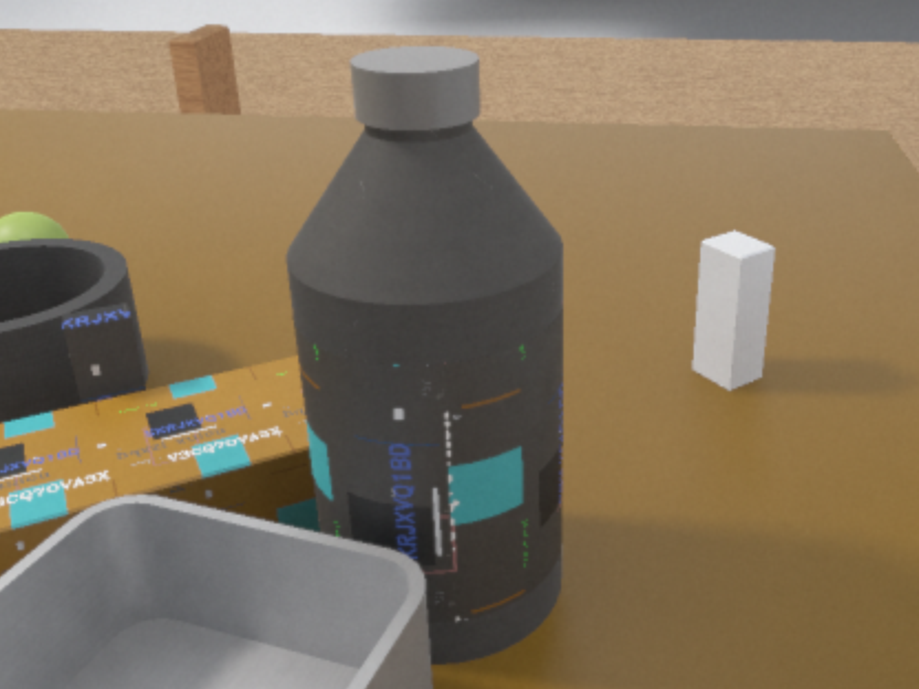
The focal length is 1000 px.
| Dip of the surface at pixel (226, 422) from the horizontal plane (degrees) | 0 degrees |
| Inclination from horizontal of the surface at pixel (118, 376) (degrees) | 90 degrees |
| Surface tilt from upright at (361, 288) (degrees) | 35 degrees |
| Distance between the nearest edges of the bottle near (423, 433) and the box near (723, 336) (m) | 0.115 metres |
